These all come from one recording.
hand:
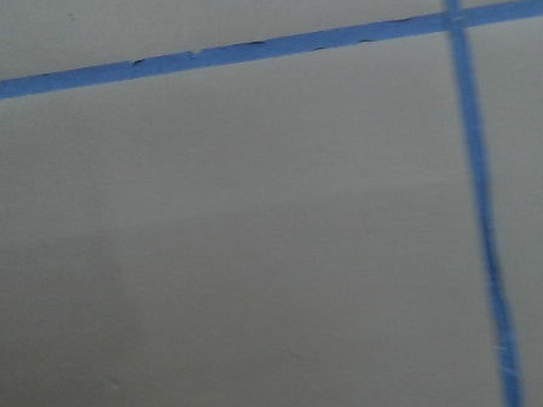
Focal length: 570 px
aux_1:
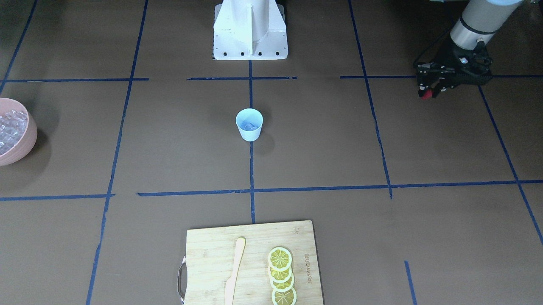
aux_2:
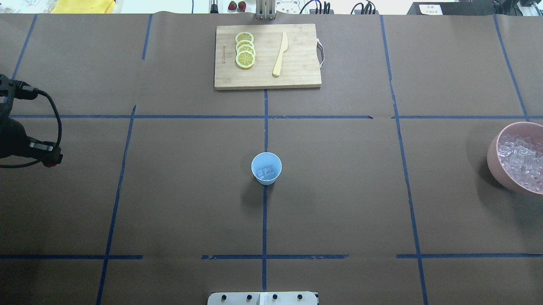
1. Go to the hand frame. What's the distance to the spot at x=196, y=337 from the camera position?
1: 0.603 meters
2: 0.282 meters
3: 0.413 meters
2
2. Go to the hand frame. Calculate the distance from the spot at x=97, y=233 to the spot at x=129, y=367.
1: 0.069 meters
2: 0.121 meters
1
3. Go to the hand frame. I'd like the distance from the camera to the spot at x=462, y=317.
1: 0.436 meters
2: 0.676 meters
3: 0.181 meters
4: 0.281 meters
4
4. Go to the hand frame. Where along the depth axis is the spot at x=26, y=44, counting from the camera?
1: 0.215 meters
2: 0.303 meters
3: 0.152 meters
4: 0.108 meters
2
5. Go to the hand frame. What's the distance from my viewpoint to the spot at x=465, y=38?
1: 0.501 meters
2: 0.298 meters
2
